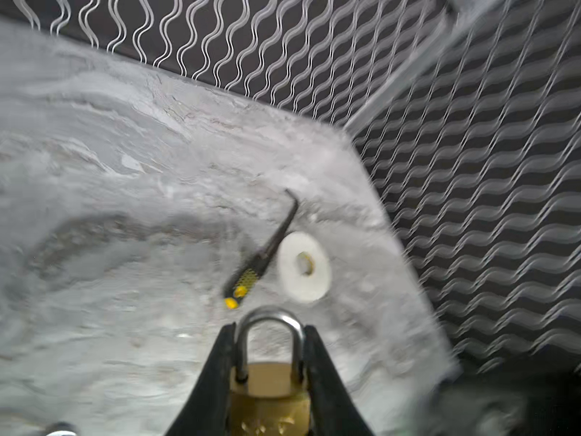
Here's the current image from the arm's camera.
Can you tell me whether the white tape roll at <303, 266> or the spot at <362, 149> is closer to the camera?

the white tape roll at <303, 266>

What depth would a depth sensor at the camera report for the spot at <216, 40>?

roughly 494 mm

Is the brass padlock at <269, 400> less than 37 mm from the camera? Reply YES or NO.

NO

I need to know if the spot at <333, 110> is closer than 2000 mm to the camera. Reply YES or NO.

YES

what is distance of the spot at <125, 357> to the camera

roughly 262 mm

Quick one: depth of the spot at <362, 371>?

roughly 446 mm

